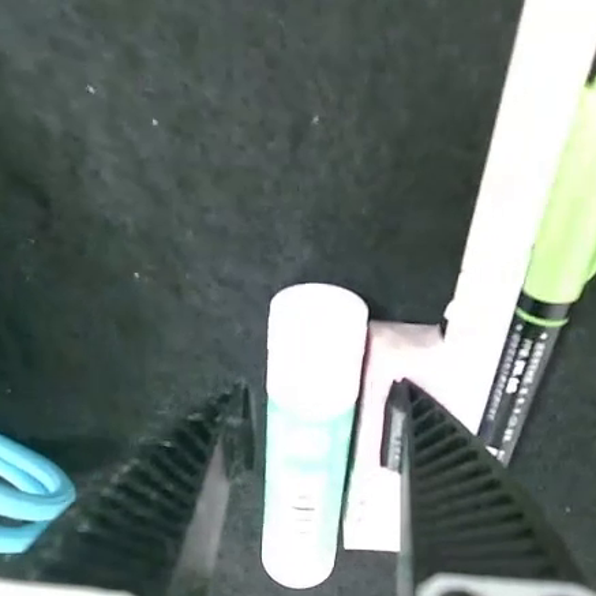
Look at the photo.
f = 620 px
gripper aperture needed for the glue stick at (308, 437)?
2.0 centimeters
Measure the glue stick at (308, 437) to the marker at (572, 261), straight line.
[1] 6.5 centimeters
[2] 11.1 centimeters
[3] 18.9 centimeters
1
